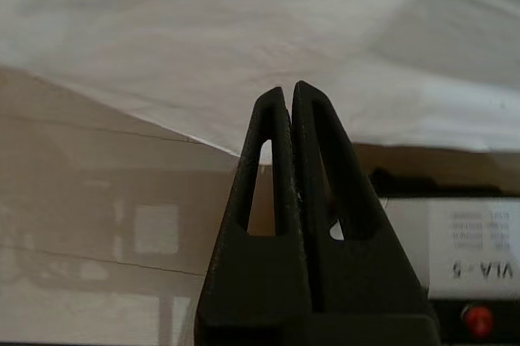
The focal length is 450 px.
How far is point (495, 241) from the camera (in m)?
0.453
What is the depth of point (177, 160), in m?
0.691
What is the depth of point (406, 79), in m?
0.357
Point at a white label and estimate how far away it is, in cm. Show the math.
Pixel: (480, 267)
Edge pixels: (479, 199), (479, 298)
Size in the image = 298 − 199 = 99 px
Physical size ≈ 10.0 cm
Distance from the camera = focal length × physical size / size in the image = 450 × 10.0 / 99 = 45.5 cm
